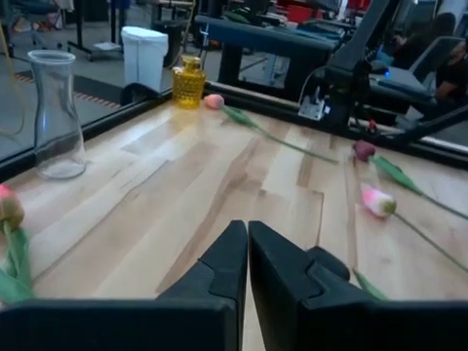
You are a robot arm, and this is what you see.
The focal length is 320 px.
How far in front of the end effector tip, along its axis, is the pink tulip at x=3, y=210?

16.2 cm

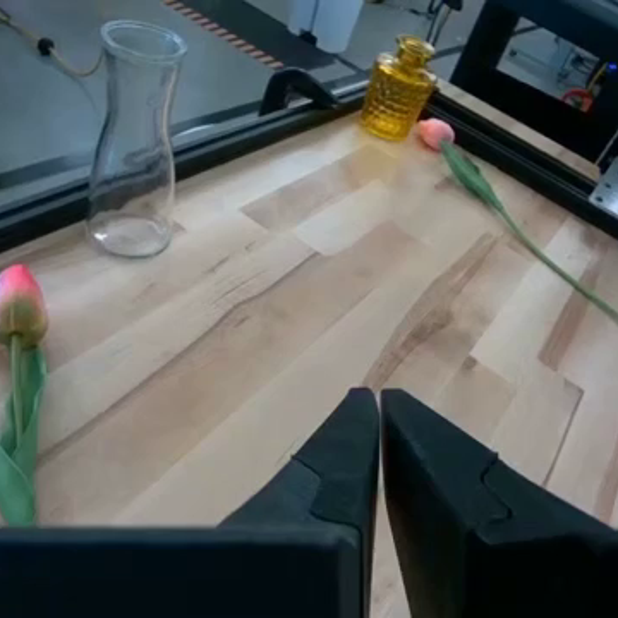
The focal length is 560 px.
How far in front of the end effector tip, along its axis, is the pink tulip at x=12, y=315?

17.9 cm

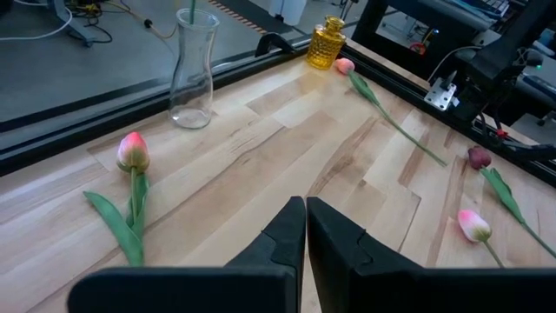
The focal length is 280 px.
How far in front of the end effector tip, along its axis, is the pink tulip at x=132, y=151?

18.4 cm

